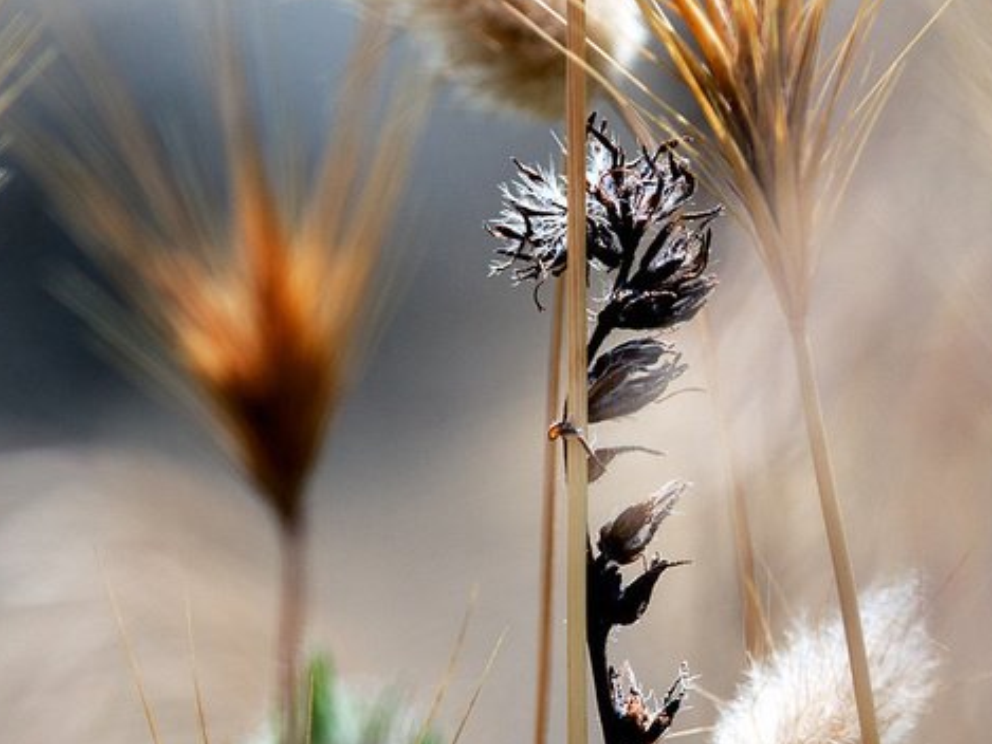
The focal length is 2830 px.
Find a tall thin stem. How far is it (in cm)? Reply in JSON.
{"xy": [542, 730], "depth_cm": 19.0}
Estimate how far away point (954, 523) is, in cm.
27.1
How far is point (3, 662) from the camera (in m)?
0.281
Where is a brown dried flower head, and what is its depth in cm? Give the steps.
Position in the image: (246, 263)
Edges: (229, 60), (297, 516)
Size in the image = √((297 - 229)² + (516 - 60)²) = 461 px
True size ≈ 3.4 cm
Distance from the camera = focal length × true size / size in the image = 2830 × 3.4 / 461 = 20.9 cm
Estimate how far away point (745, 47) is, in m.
0.168
